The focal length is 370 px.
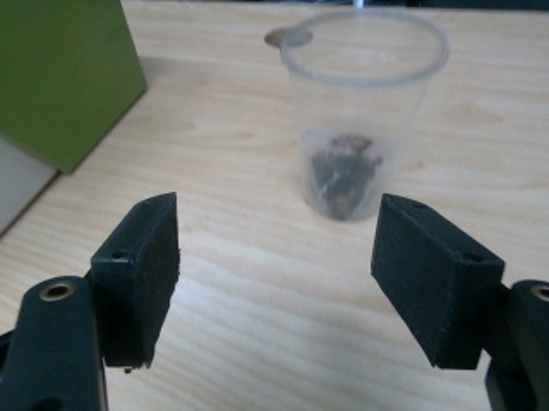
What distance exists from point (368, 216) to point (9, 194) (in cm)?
21.9

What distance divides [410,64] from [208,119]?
0.16 meters

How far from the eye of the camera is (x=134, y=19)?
17.95 inches

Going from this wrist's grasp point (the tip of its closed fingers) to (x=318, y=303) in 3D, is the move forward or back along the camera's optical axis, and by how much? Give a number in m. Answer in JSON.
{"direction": "forward", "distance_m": 0.073}

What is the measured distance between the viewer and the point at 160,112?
30.8 centimetres

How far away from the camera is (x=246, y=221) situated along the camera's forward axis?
0.729 feet

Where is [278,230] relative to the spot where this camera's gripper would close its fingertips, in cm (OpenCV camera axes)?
(0.4, 0.8, 10.4)

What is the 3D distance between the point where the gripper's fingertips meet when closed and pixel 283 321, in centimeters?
8.3

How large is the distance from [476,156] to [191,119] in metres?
0.20

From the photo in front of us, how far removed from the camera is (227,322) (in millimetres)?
180

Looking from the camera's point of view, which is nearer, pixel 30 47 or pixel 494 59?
pixel 30 47

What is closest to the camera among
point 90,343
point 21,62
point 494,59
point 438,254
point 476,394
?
point 90,343

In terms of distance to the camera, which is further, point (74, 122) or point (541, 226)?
point (74, 122)

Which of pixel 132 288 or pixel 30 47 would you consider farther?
pixel 30 47

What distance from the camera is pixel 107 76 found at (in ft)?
0.91

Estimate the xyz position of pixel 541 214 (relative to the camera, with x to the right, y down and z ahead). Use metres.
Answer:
(0.145, 0.005, 0.216)

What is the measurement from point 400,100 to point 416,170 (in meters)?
0.10

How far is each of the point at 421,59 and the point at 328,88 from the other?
0.06 m

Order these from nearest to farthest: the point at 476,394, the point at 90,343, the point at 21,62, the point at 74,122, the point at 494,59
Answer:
the point at 90,343, the point at 476,394, the point at 21,62, the point at 74,122, the point at 494,59

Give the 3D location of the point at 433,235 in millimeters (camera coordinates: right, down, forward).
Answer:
(33, 6, 82)

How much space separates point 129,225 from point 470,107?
0.28 m

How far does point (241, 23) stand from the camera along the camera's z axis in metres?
0.42

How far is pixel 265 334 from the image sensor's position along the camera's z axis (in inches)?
6.92

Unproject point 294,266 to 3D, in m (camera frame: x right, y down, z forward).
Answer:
(0.010, 0.032, 0.200)

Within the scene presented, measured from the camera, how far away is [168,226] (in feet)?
0.31

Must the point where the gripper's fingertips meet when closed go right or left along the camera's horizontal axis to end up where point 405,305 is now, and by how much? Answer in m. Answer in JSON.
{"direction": "right", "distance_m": 0.033}

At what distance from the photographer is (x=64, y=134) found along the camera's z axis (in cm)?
24.5
